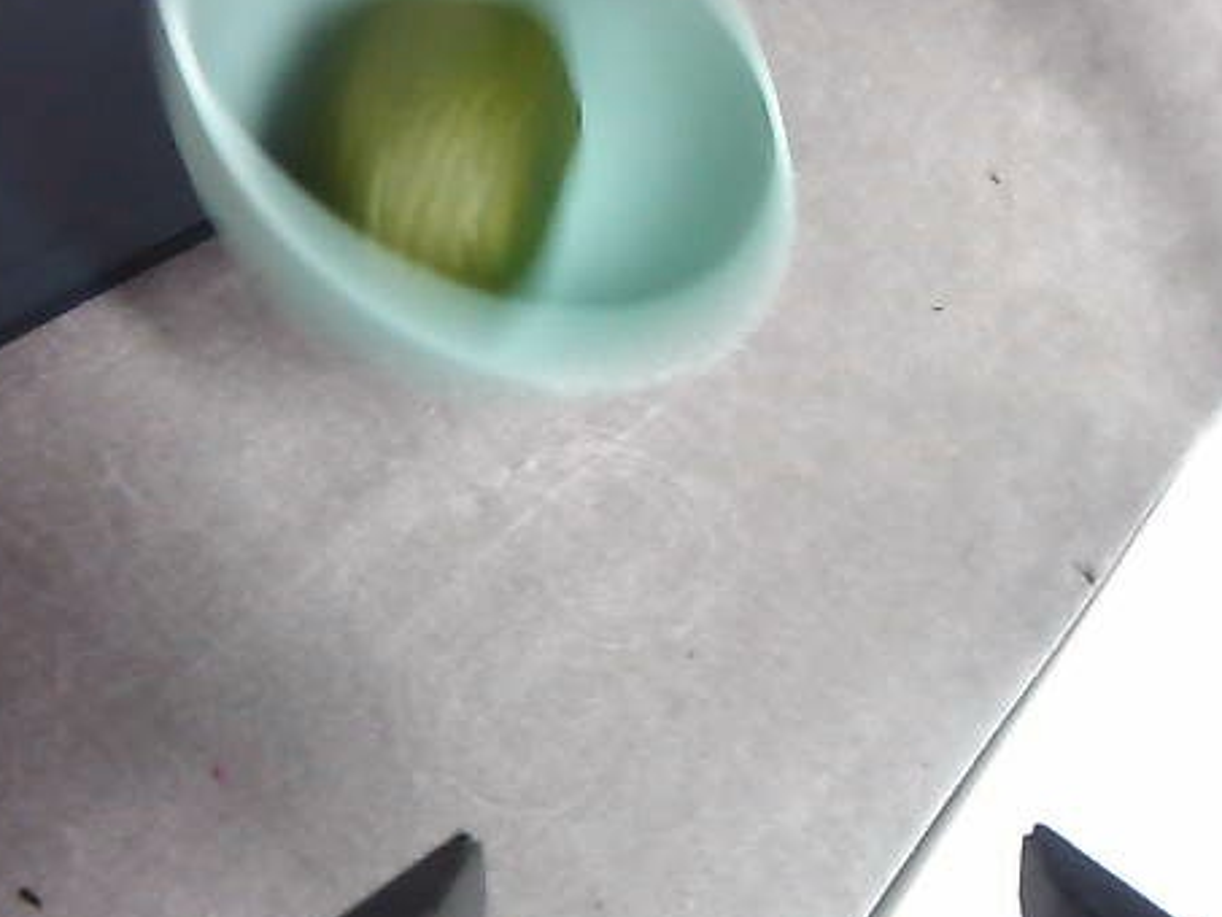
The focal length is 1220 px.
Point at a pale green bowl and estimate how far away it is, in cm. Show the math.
Pixel: (662, 265)
Opposite edges: (184, 156), (786, 156)
Span in pixels = 786 - 184 = 602 px
True span: about 13.8 cm
Depth = focal length * true span / span in pixels = 1220 * 13.8 / 602 = 28.0 cm
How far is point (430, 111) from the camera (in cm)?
25.7
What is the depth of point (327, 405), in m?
0.33
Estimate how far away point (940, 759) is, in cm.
37.5
